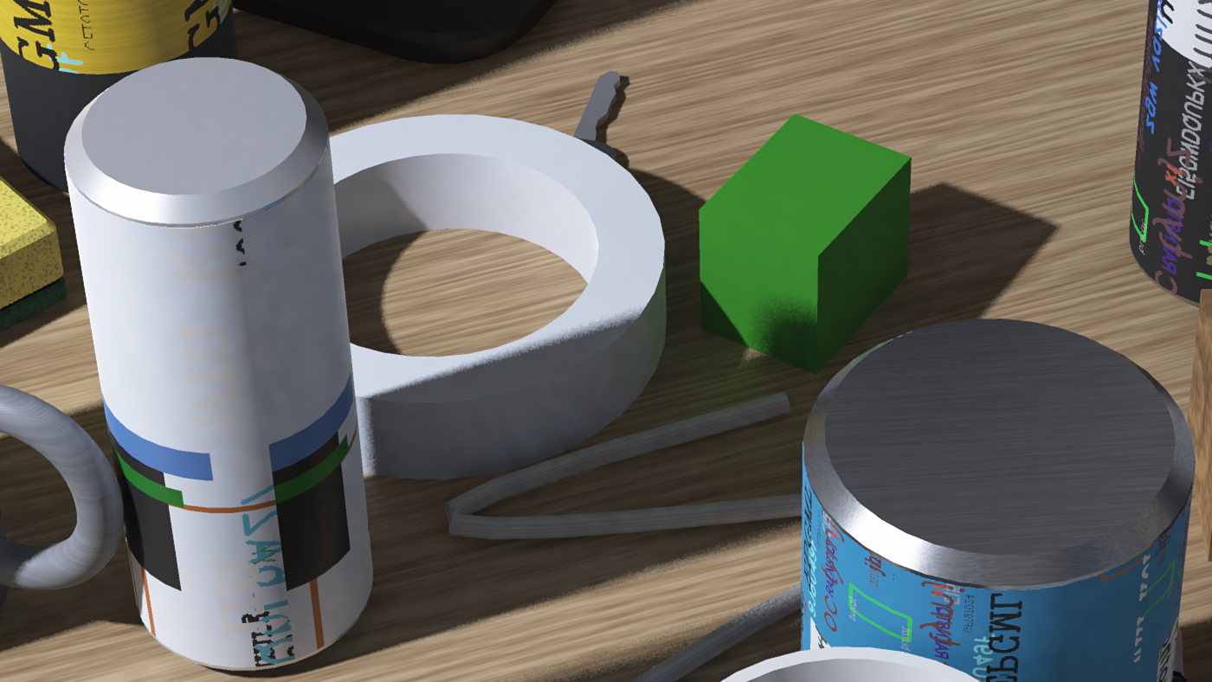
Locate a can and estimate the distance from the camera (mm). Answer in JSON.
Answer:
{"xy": [224, 358], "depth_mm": 725}

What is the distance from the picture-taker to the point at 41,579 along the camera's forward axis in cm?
78.2

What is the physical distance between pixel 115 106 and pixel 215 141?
25 millimetres

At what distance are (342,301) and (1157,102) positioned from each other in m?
0.21

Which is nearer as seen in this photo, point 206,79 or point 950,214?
point 206,79

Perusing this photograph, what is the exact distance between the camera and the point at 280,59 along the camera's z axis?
95.9 cm

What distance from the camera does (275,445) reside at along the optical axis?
74.4cm

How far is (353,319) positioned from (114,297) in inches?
6.31

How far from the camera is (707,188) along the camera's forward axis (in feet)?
2.99

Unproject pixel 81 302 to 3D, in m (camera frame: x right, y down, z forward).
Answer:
(-0.129, -0.009, 0.886)

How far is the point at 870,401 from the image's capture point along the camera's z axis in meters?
0.69

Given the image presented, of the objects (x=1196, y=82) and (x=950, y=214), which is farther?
(x=950, y=214)

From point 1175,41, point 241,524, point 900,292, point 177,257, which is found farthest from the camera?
point 900,292

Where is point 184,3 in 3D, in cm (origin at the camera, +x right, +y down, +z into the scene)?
(-10.4, -8.3, 88.7)

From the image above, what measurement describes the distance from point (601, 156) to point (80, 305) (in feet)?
0.44

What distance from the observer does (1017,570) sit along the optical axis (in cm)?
65.4

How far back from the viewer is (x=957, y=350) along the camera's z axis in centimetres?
69.7

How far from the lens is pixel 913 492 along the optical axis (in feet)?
2.19
